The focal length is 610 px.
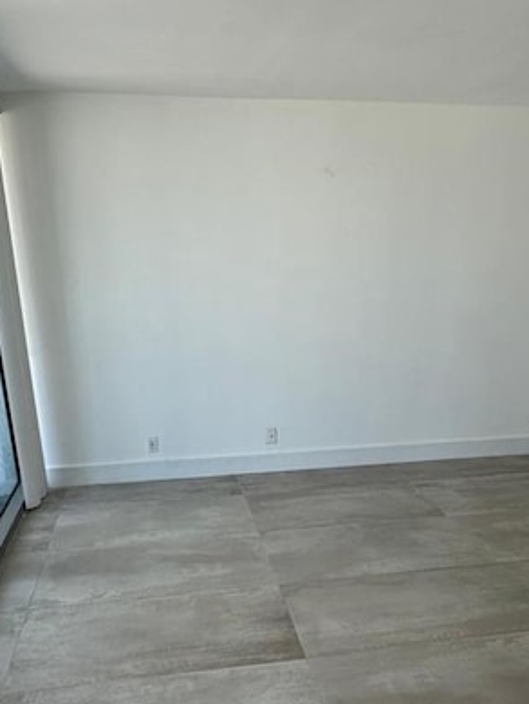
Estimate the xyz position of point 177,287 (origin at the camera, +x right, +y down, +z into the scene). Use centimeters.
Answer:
(-58, -37, 430)

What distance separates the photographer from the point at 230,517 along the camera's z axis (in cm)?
382

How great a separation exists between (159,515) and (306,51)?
2644 millimetres

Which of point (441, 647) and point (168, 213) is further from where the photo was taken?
point (168, 213)

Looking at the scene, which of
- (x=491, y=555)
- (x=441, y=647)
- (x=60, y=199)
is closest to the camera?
(x=441, y=647)

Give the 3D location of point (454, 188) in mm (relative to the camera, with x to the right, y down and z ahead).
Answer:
(1314, -1053, 4583)

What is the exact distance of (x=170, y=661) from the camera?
93.7 inches

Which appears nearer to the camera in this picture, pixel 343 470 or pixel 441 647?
pixel 441 647

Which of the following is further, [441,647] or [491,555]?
[491,555]

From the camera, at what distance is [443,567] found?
318 cm

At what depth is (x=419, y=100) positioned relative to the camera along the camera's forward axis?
430 centimetres

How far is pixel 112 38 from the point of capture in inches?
118

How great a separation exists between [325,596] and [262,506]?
1164 millimetres

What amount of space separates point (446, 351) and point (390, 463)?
0.95 m

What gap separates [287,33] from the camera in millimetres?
2904

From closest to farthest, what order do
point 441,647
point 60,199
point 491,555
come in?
point 441,647 < point 491,555 < point 60,199

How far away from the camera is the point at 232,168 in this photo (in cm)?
428

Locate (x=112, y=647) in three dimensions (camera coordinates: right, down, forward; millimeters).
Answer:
(-667, 1302, 2480)

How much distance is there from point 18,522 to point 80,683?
67.0 inches

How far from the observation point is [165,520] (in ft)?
12.4

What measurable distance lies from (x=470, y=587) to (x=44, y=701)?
6.85 ft

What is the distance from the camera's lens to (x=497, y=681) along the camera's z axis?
225 cm

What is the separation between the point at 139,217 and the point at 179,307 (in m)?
0.61
